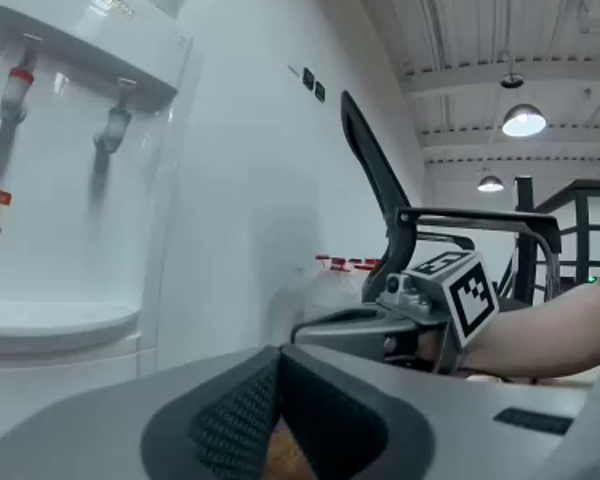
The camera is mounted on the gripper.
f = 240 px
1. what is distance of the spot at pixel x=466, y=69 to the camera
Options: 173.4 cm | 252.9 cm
252.9 cm
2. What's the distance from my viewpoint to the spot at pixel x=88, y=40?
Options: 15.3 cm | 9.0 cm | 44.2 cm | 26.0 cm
15.3 cm
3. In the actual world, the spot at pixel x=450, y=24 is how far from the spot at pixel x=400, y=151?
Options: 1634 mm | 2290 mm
1634 mm
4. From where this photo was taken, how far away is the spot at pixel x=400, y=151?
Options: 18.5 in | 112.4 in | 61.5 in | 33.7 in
112.4 in
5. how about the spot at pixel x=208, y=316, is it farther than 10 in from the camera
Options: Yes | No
Yes
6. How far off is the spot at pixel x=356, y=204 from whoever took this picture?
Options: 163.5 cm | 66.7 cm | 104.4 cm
163.5 cm
